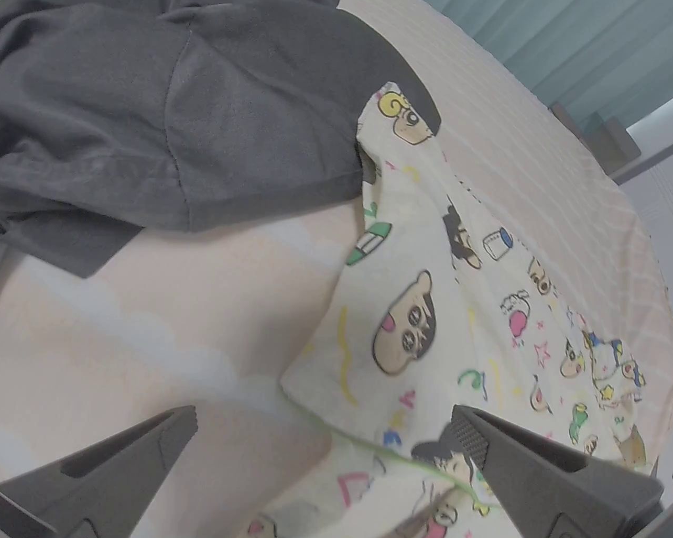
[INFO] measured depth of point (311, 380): 11.0 centimetres
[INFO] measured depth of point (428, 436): 12.4 centimetres
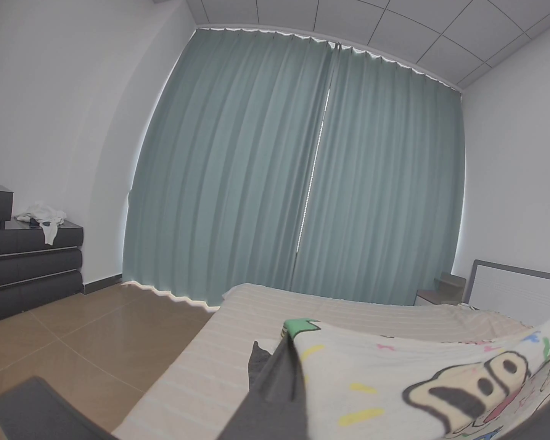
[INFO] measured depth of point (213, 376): 48.0 centimetres
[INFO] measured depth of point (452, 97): 150.7 centimetres
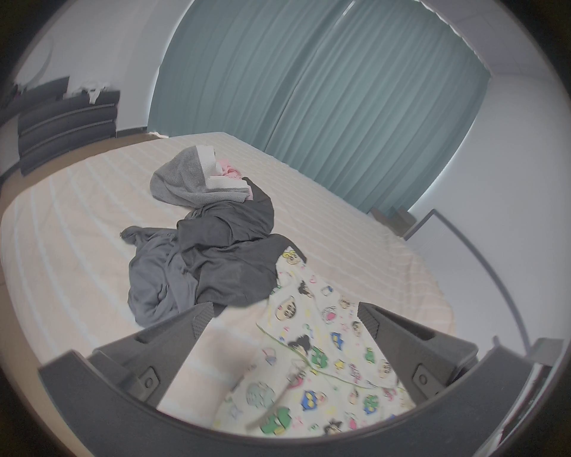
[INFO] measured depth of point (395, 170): 128.9 centimetres
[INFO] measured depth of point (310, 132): 126.3 centimetres
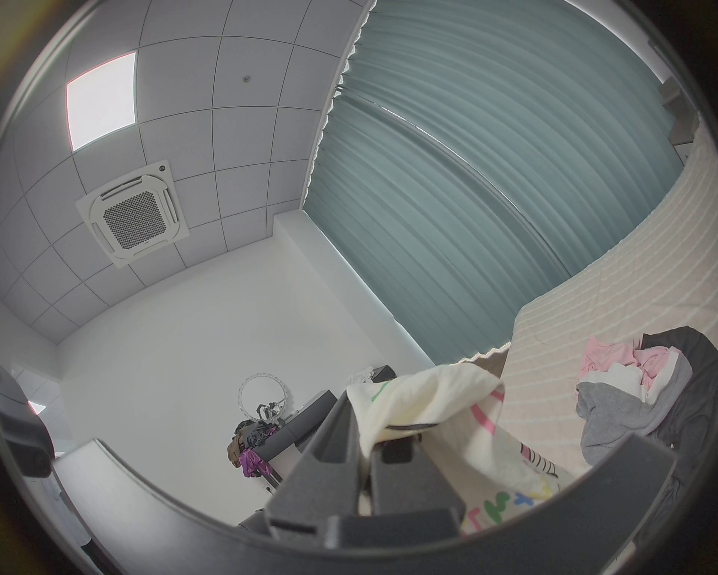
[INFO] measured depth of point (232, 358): 173.0 centimetres
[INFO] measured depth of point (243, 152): 146.4 centimetres
